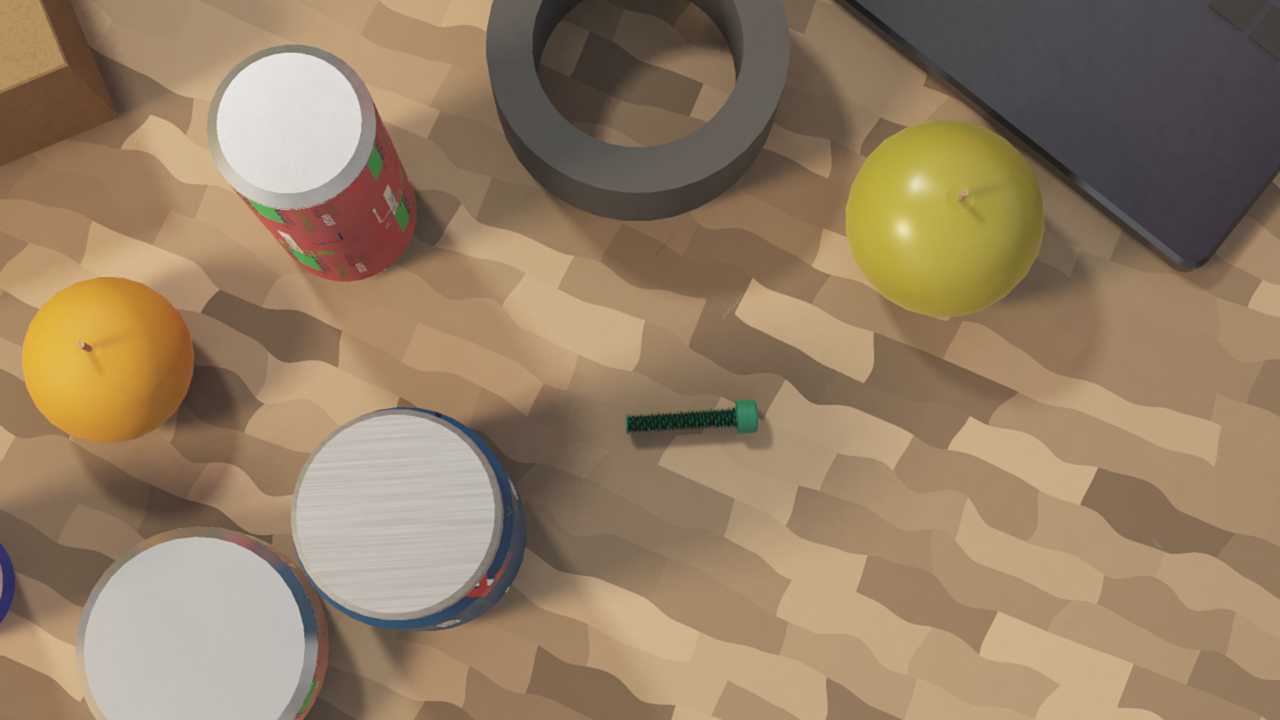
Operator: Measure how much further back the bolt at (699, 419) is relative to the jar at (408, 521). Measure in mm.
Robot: 113
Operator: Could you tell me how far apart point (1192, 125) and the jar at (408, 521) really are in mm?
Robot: 337
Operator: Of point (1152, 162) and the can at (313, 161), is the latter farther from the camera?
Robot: No
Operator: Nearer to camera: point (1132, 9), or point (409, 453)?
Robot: point (409, 453)
